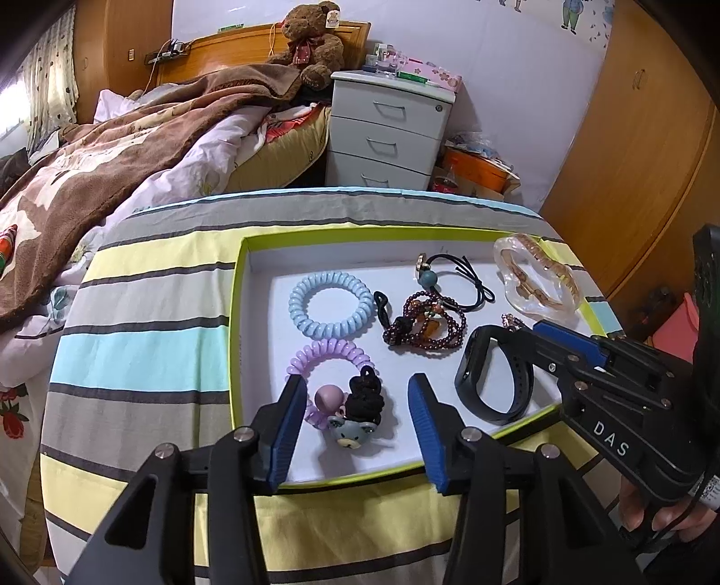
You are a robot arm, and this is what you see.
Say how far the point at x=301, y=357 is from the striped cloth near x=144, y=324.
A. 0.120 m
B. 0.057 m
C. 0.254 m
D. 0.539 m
A
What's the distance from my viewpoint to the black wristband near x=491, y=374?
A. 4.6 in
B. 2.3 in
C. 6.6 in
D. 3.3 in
C
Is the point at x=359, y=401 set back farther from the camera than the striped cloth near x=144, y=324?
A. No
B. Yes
A
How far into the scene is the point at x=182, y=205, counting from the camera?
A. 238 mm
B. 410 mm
A
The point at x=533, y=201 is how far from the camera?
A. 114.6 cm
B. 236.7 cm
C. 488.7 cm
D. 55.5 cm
A
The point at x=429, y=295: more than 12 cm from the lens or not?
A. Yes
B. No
A
